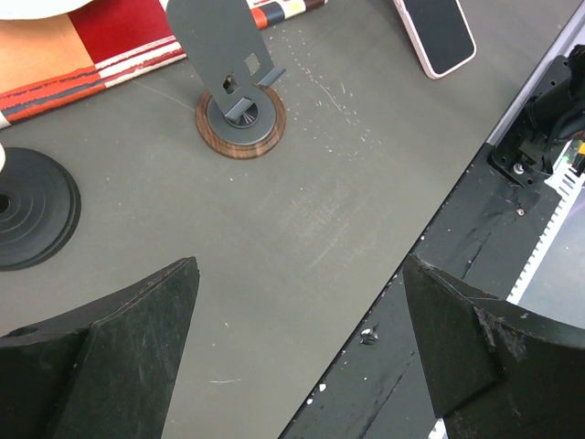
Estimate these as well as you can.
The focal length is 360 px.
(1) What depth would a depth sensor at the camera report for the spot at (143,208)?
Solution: ~343 mm
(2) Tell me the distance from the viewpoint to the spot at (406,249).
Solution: ~381 mm
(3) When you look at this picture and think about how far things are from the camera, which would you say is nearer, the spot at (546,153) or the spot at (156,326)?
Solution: the spot at (156,326)
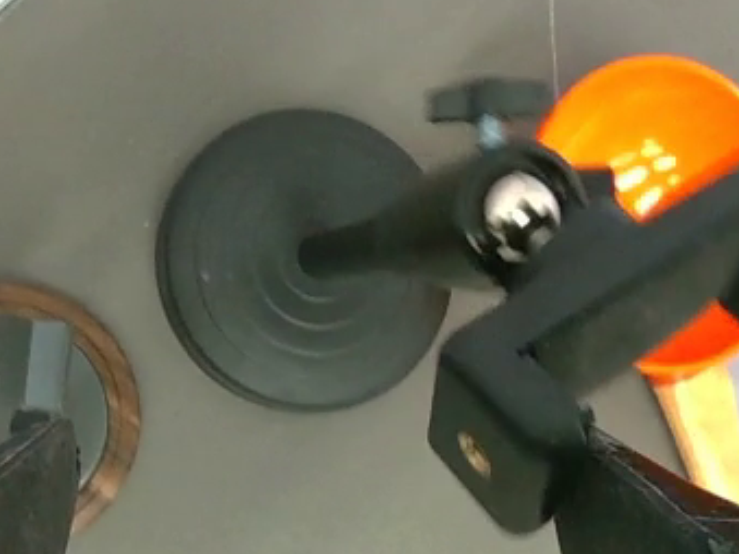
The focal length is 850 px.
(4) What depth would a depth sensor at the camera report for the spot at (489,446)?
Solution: ~130 mm
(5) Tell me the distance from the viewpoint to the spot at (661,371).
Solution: ~337 mm
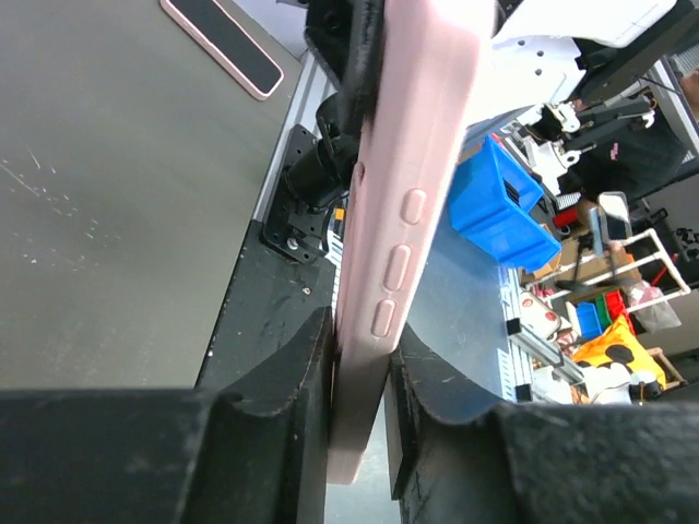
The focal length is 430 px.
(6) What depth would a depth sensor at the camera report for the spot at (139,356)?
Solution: ~305 mm
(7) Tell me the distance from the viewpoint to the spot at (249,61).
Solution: ~527 mm
